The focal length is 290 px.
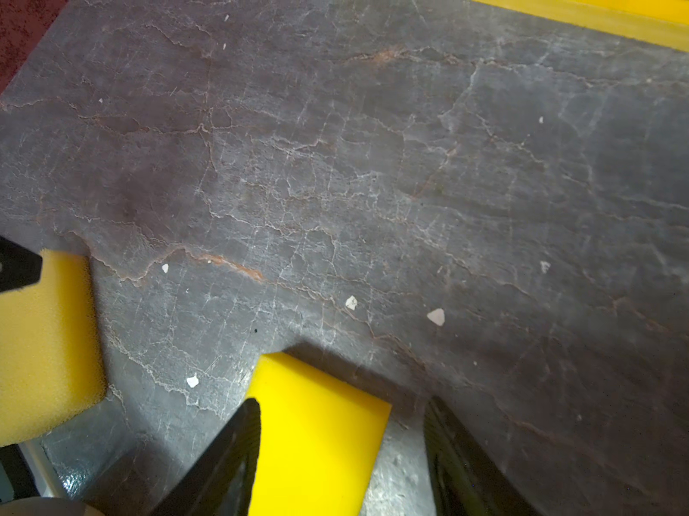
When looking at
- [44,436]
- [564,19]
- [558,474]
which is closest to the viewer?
[558,474]

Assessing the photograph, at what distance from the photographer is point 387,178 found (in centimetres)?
18.4

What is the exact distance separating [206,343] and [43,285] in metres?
0.132

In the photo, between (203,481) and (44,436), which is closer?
(203,481)

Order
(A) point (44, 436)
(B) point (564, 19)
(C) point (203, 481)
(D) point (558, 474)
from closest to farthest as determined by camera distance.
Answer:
1. (C) point (203, 481)
2. (D) point (558, 474)
3. (B) point (564, 19)
4. (A) point (44, 436)

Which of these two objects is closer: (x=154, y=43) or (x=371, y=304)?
(x=371, y=304)

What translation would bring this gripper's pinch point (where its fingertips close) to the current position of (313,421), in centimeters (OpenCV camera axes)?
(-1.1, 2.5, 4.6)

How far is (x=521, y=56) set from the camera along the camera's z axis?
0.178 m

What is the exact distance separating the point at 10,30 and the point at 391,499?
603 millimetres

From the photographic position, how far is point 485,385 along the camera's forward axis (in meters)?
0.150

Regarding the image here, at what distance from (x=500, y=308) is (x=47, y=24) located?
596mm

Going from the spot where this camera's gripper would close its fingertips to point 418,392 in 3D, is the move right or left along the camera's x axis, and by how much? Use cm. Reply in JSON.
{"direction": "right", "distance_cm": 4.2}

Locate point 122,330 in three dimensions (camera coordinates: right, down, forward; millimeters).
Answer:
(-165, 50, 212)

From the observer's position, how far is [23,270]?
0.488ft

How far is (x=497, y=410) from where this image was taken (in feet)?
0.481

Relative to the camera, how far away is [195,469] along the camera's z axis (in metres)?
0.067

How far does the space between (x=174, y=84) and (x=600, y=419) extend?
0.359 meters

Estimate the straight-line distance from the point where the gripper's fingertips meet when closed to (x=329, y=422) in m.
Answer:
0.051

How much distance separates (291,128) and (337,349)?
0.486ft

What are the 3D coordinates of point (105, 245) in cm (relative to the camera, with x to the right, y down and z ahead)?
(-19.6, -1.0, 23.3)

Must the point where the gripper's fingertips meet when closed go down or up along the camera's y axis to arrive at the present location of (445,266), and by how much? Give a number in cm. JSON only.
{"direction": "up", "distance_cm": 4.4}

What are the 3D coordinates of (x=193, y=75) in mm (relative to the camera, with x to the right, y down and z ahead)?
(-132, -150, 246)

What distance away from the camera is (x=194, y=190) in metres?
0.221

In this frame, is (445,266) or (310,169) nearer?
(445,266)

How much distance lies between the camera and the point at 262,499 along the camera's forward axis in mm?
142

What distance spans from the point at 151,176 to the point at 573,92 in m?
0.298

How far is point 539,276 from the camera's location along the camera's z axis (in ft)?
0.503
